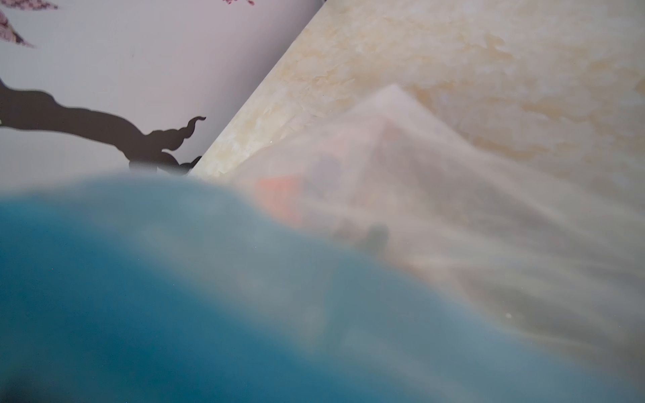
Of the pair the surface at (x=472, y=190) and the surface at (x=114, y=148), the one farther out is the surface at (x=114, y=148).
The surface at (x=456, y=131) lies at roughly 24.9 cm from the camera.
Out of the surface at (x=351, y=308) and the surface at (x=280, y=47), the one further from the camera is the surface at (x=280, y=47).
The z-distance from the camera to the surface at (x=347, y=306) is 20.9 cm.
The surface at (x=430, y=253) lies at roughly 21.5 cm from the camera.
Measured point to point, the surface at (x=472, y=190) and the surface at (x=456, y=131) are 6.7 cm apart.
